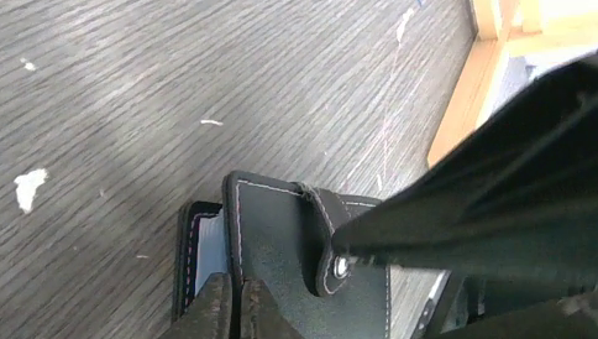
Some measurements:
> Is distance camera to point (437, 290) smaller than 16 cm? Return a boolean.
False
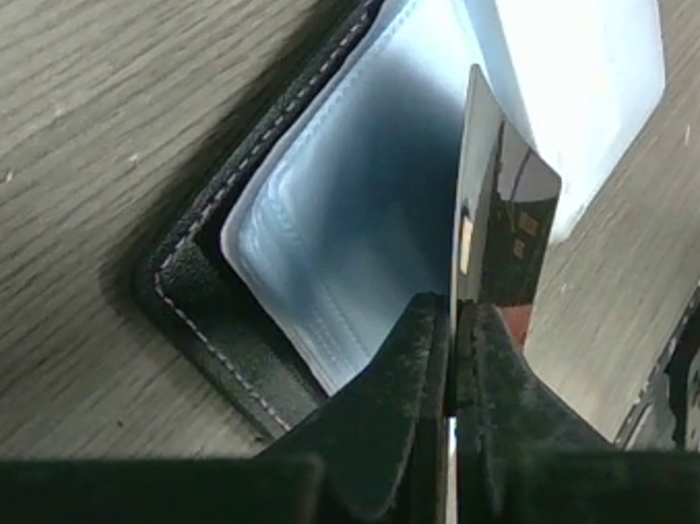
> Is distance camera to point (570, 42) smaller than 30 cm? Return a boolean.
True
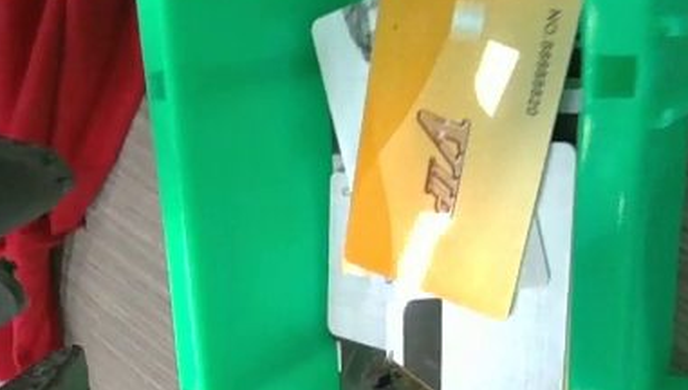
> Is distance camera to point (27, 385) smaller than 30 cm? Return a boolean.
True
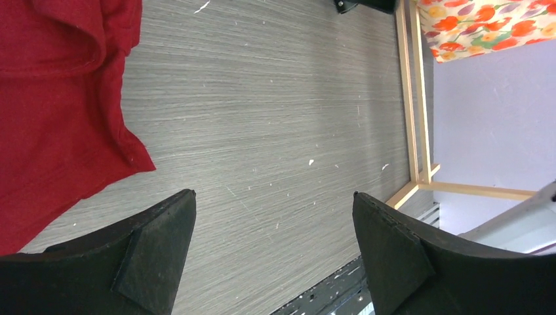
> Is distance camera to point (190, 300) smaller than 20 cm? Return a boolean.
False
